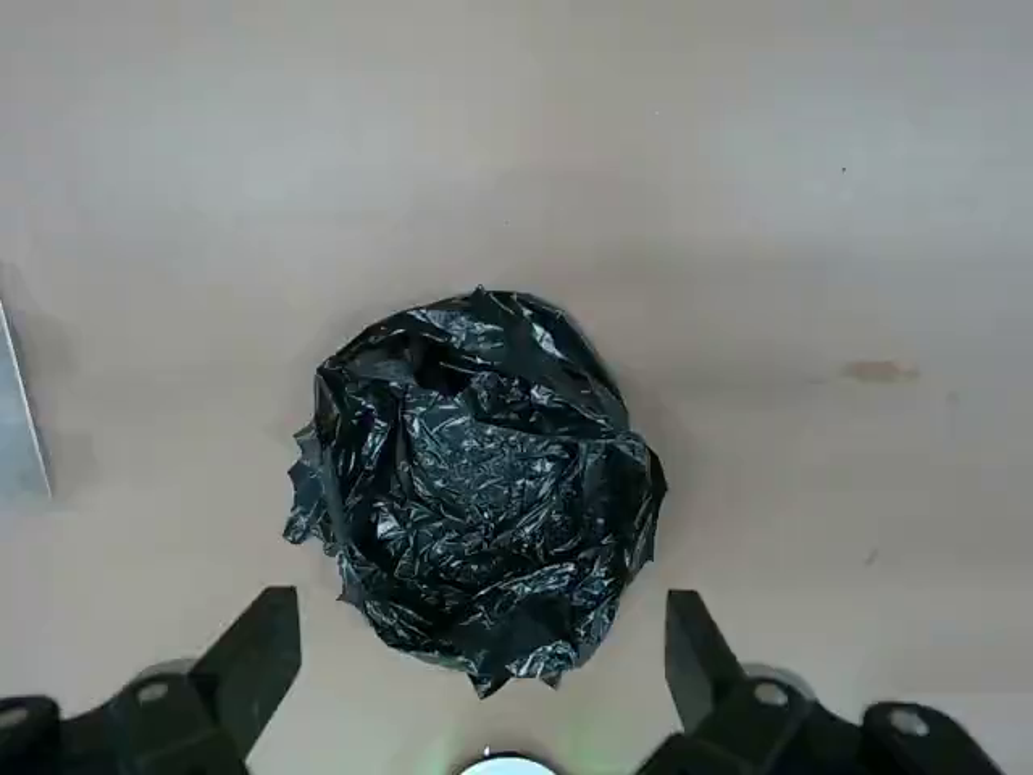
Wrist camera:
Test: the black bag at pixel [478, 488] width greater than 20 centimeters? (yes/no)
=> yes
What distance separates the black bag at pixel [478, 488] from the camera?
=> about 61.3 centimeters
